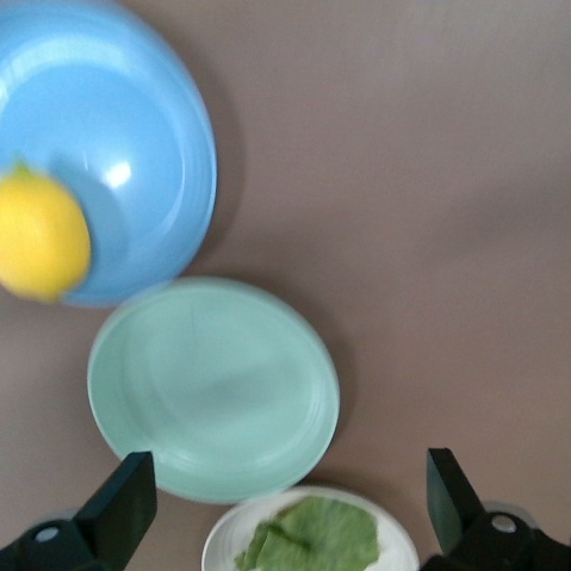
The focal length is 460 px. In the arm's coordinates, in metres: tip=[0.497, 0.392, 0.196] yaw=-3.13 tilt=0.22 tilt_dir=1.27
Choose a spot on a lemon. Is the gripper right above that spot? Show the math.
Lemon: pixel (31, 236)
Going straight down, the gripper lands at: (324, 283)
Error right in the image ≈ -0.182 m
Error up in the image ≈ 0.048 m
Image right, in the arm's axes = (cos(yaw), sin(yaw)) = (cos(-3.13), sin(-3.13)) = (-1.000, -0.012)
Image up, in the arm's axes = (-sin(yaw), cos(yaw)) = (0.012, -1.000)
Move = error right · image right + error up · image up = -0.182 · (-1.000, -0.012) + 0.048 · (0.012, -1.000) = (0.183, -0.046) m
Target = tip + move = (0.497, 0.392) + (0.183, -0.046) = (0.680, 0.346) m
Length of the move = √(0.183² + (-0.046)²) = 0.189 m
Lined up (within 0.02 m)? 0.189 ≥ 0.02, so no
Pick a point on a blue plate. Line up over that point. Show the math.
Blue plate: pixel (76, 143)
Going straight down, the gripper lands at: (324, 283)
Error right in the image ≈ -0.168 m
Error up in the image ≈ 0.103 m
Image right, in the arm's axes = (cos(yaw), sin(yaw)) = (cos(-3.13), sin(-3.13)) = (-1.000, -0.012)
Image up, in the arm's axes = (-sin(yaw), cos(yaw)) = (0.012, -1.000)
Move = error right · image right + error up · image up = -0.168 · (-1.000, -0.012) + 0.103 · (0.012, -1.000) = (0.169, -0.101) m
Target = tip + move = (0.497, 0.392) + (0.169, -0.101) = (0.666, 0.291) m
Length of the move = √(0.169² + (-0.101)²) = 0.197 m
Already lined up (within 0.02 m)? 0.197 ≥ 0.02, so no
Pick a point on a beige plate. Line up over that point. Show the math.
Beige plate: pixel (218, 552)
Going straight down, the gripper lands at: (324, 283)
Error right in the image ≈ -0.097 m
Error up in the image ≈ -0.252 m
Image right, in the arm's axes = (cos(yaw), sin(yaw)) = (cos(-3.13), sin(-3.13)) = (-1.000, -0.012)
Image up, in the arm's axes = (-sin(yaw), cos(yaw)) = (0.012, -1.000)
Move = error right · image right + error up · image up = -0.097 · (-1.000, -0.012) + (-0.252) · (0.012, -1.000) = (0.094, 0.253) m
Target = tip + move = (0.497, 0.392) + (0.094, 0.253) = (0.591, 0.645) m
Length of the move = √(0.094² + 0.253²) = 0.270 m
Already lined up (within 0.02 m)? 0.270 ≥ 0.02, so no
